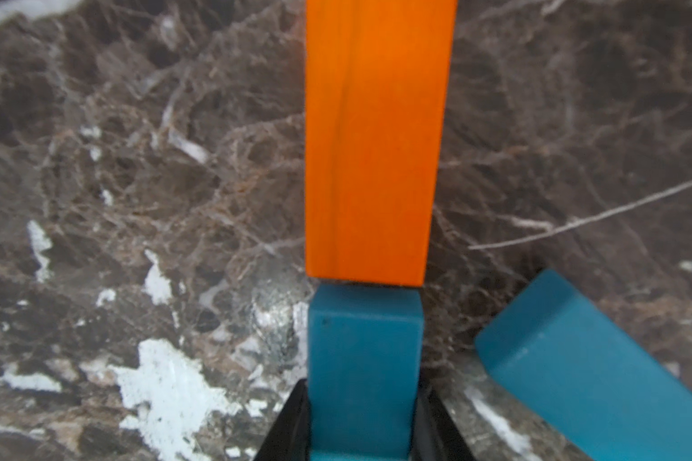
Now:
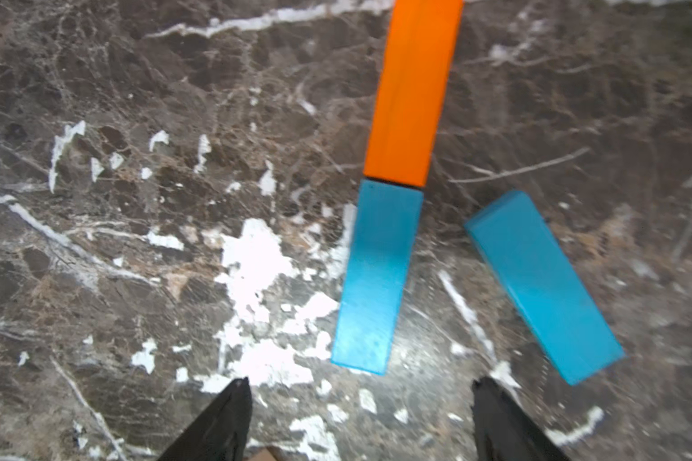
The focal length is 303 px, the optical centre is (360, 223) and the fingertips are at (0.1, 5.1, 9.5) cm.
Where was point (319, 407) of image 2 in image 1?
out of view
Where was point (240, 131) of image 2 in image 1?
[88, 208]
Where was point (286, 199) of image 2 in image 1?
[194, 306]
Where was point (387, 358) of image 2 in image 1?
out of view
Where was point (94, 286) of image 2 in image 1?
out of view
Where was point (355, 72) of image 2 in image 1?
[265, 68]
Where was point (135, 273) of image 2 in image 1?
[6, 425]
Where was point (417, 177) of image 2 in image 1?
[408, 272]
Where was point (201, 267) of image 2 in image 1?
[95, 411]
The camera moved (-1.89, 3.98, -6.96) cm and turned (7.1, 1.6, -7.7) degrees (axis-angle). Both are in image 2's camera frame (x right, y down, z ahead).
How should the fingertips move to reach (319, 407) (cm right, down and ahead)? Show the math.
In image 1: out of view, so can't triangulate
Depth ≈ 17.6 cm
Right of the camera ≈ -2.4 cm
Down from the camera ≈ 10.0 cm
From the fingertips = (right, down, depth) - fingertips = (-2.4, 10.0, 17.6) - (0.1, 5.1, 9.5) = (-2.5, 4.9, 8.1) cm
If I closed now, would that point be between the fingertips? no
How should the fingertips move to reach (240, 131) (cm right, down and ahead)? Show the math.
In image 1: (88, 208)
Lens distortion: small
With the camera's turn undone = (88, 208) rotated by (-7.1, -1.6, 7.7) degrees = (76, 208)
Parallax in x = 76 - 240 = -164 px
Pixels from centre = 76 - 360 = -284 px
Depth = (focal length · move right - pixels from centre · move ahead) / parallax = (303 · (-1.89) - (-284) · (-6.96)) / (-164) = (-572.67 - 1976.64) / (-164) = -2549.31 / (-164) = 15.5 cm
Right of the camera ≈ -6.2 cm
Down from the camera ≈ -4.4 cm
From the fingertips = (right, down, depth) - fingertips = (-6.2, -4.4, 15.5) - (0.1, 5.1, 9.5) = (-6.3, -9.5, 6.0) cm
If I closed now, would that point be between the fingertips? no
